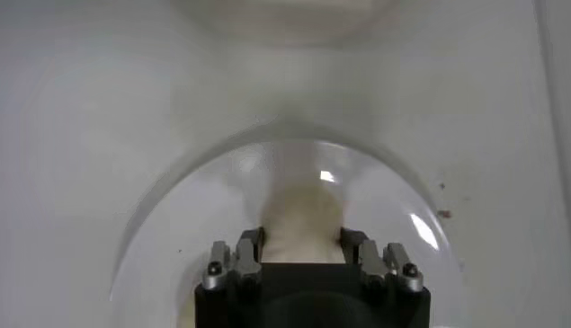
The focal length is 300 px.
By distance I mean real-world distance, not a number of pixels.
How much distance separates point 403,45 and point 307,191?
20.6 cm

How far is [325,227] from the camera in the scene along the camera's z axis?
286 millimetres

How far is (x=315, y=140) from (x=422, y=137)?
0.131 meters

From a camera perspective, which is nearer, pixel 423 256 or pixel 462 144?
pixel 423 256

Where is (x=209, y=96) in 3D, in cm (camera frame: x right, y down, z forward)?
(-7.9, -6.9, 30.4)

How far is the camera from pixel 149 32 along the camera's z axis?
0.998 ft

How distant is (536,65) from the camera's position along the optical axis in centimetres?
35.3

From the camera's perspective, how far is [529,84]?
35.3cm

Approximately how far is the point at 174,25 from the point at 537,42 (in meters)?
0.425

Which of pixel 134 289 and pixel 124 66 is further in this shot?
pixel 124 66

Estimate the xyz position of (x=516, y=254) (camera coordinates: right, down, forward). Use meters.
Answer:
(0.264, 0.104, 0.330)

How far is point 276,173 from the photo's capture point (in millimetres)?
282

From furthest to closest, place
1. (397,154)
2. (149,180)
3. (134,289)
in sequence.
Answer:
1. (397,154)
2. (149,180)
3. (134,289)

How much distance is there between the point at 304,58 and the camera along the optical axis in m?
0.320

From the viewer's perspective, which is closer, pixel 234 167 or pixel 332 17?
pixel 234 167

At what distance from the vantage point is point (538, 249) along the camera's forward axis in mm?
334

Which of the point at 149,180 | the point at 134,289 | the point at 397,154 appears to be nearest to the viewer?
the point at 134,289

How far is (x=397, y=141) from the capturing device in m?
0.324

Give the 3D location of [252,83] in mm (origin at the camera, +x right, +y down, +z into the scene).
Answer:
(-35, -85, 311)

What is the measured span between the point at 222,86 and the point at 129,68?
9.5cm

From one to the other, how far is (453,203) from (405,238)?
0.261ft

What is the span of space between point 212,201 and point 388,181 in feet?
0.567

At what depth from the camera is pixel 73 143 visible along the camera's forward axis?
0.935 feet
